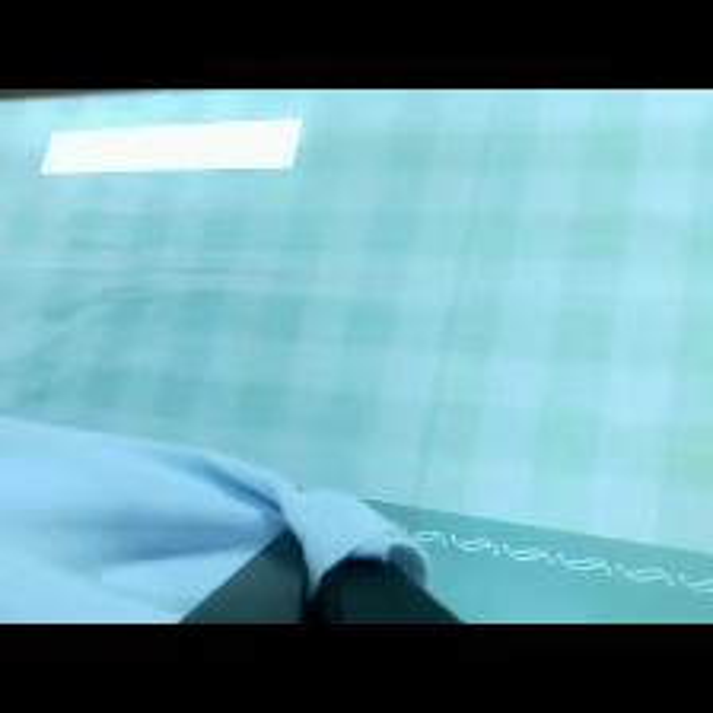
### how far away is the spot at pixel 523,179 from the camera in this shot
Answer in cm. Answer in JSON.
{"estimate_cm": 57.9}

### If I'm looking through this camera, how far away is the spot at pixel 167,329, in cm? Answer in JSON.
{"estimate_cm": 65.3}

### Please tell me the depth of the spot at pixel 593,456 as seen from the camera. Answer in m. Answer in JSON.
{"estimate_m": 0.493}

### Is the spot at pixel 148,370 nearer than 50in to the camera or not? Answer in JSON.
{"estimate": true}

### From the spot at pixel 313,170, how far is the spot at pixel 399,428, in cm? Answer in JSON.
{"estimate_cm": 25.5}

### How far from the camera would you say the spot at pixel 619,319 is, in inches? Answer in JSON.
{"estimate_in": 20.4}

